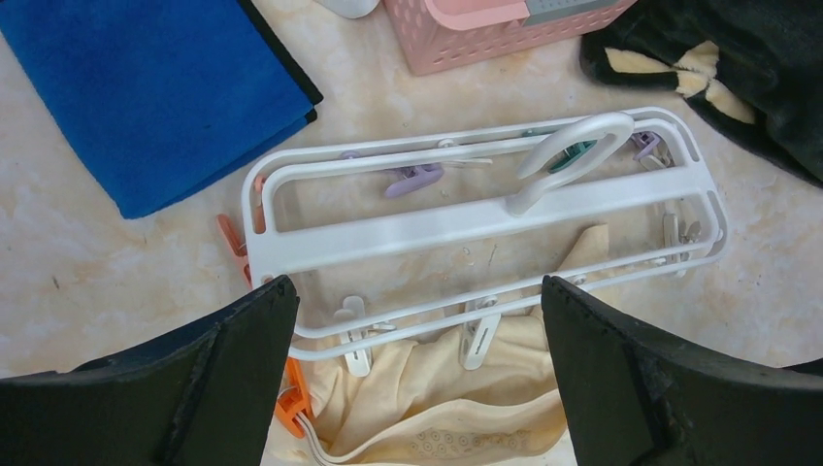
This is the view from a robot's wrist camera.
I need the distance between the fingertips and the orange clip at (x=295, y=400). A rough figure will do. Use a full sentence. -> The orange clip at (x=295, y=400) lies roughly 16 centimeters from the fingertips.
What's the distance from the claw tips to the blue cloth at (x=173, y=96)? A rough figure will do. Use a full sentence. -> The Euclidean distance from the gripper fingertips to the blue cloth at (x=173, y=96) is 23 centimeters.
For the next grasp on the small white clip at (x=478, y=329), shift left or shift right? Use a full sentence. -> With respect to the fingers, the small white clip at (x=478, y=329) is located on the right.
How far must the jaws travel forward to reach the level of the small white clip at (x=478, y=329)? A rough figure will do. Use a full sentence. -> Looking down the gripper's axis, the fingertips are behind the small white clip at (x=478, y=329) by 6 centimeters.
